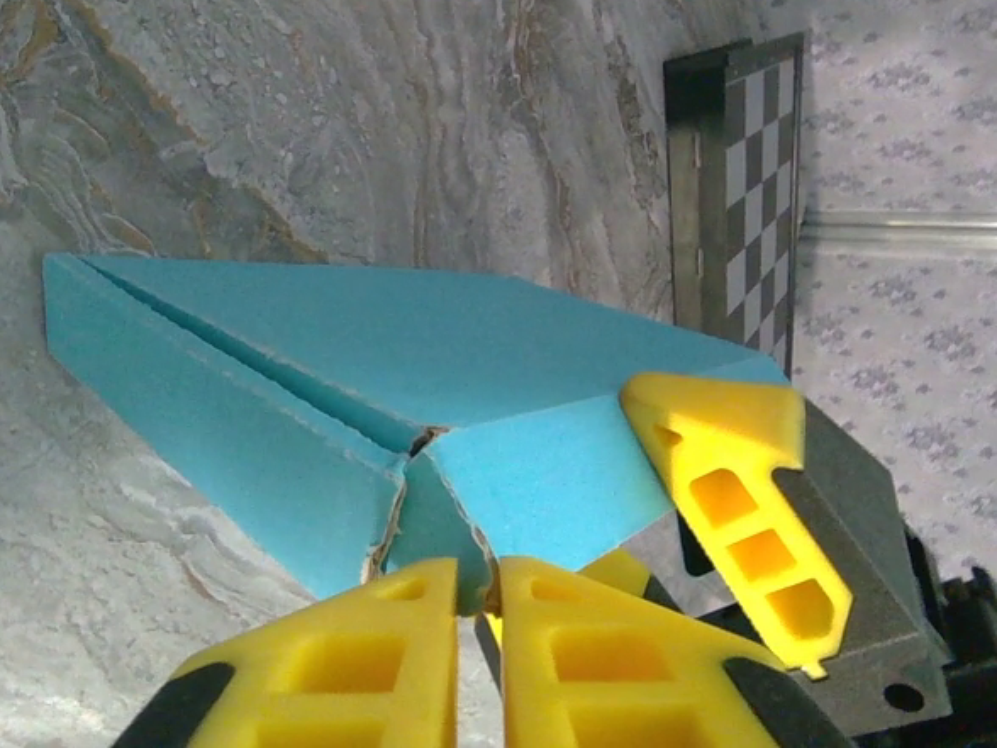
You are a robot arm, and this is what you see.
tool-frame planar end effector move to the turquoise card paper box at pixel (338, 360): Left: 2.5 centimetres, up: 1.5 centimetres
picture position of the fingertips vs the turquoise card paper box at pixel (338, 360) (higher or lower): Lower
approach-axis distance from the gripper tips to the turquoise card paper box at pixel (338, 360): 4.2 centimetres
